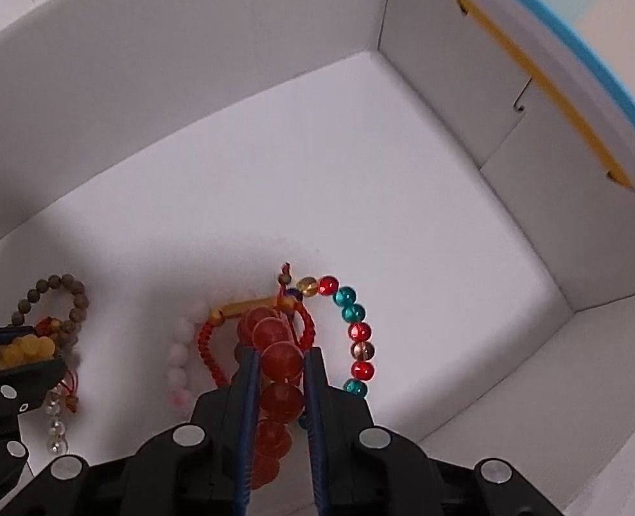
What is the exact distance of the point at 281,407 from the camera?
11.2 centimetres

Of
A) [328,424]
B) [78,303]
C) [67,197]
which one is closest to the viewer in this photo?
[328,424]

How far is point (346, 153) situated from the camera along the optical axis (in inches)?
8.78

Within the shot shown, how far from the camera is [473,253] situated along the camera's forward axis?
0.209 m

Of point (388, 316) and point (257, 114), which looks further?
point (257, 114)

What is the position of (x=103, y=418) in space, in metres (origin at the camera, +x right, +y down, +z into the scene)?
(-0.109, 0.083, 0.170)

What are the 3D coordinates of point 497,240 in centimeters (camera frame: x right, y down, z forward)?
(10.5, -1.0, 21.2)

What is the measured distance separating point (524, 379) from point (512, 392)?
0.010 metres

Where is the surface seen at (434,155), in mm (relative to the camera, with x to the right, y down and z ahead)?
(71, -62, 226)

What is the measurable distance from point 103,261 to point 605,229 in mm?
260

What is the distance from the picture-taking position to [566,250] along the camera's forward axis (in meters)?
0.186

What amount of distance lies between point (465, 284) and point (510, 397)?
66 millimetres

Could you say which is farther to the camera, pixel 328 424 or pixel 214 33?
pixel 214 33

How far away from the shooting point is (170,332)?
0.612 feet

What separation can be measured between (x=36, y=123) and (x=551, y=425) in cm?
25.9

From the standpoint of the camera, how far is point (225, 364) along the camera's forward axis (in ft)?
0.595

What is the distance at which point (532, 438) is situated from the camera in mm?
115

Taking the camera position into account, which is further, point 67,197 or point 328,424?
point 67,197

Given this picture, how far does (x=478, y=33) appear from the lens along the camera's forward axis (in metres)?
0.163

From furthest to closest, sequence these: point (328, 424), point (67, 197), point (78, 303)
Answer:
1. point (67, 197)
2. point (78, 303)
3. point (328, 424)

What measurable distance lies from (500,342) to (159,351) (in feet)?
0.586

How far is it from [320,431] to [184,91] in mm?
192

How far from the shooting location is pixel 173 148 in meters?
0.218
